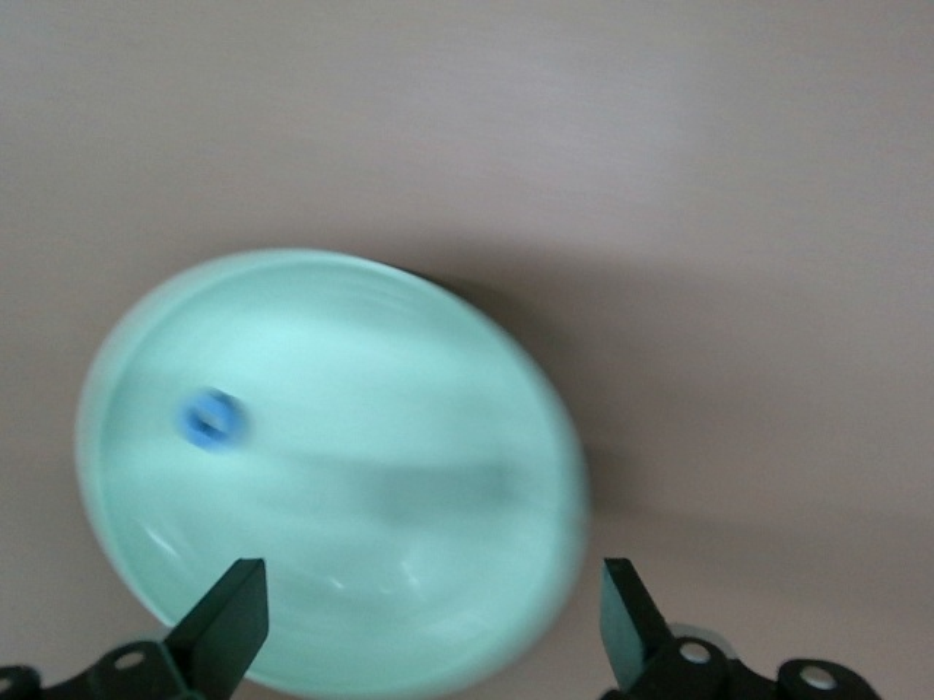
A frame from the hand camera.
Q: left or right for the green plate near (x=310, y=411)
A: Left
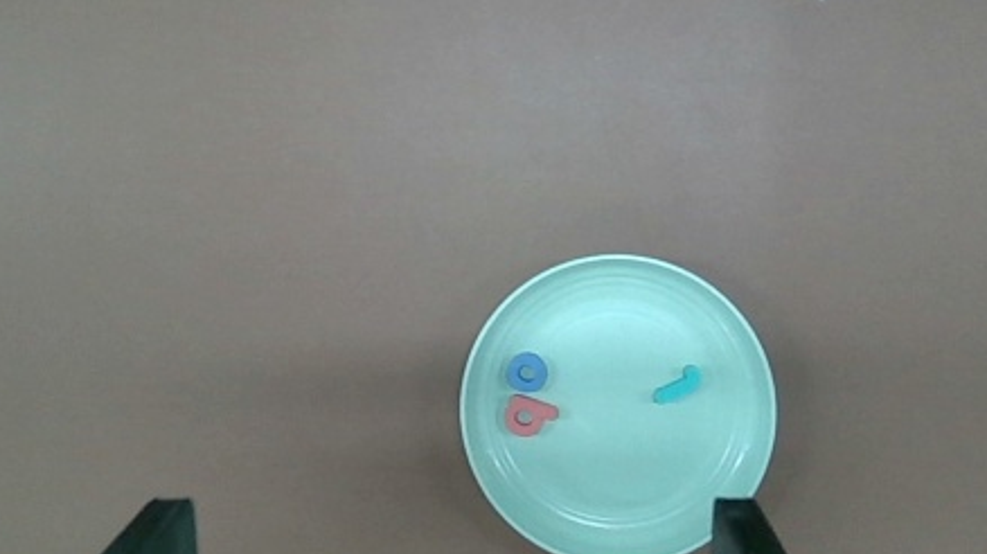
Q: left or right for the plate near (x=618, y=392)
A: Right
